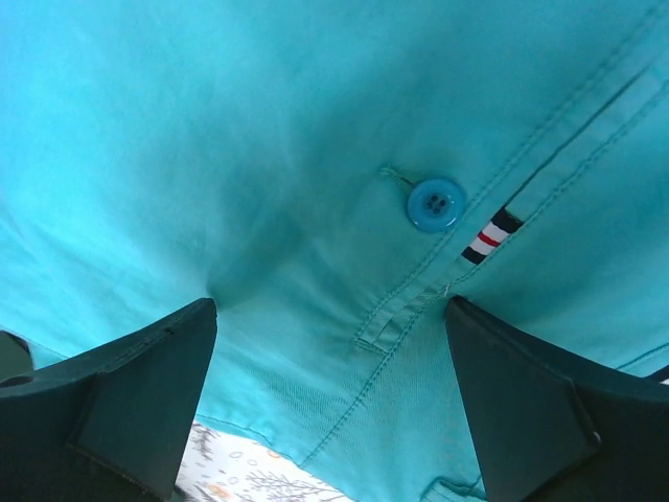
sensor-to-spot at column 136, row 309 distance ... 0.167 m
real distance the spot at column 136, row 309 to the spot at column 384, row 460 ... 0.122 m
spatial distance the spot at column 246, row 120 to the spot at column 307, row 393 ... 0.108 m
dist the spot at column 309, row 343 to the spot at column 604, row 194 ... 0.105 m
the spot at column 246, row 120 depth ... 0.122 m
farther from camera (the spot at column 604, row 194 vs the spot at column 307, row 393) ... the spot at column 307, row 393
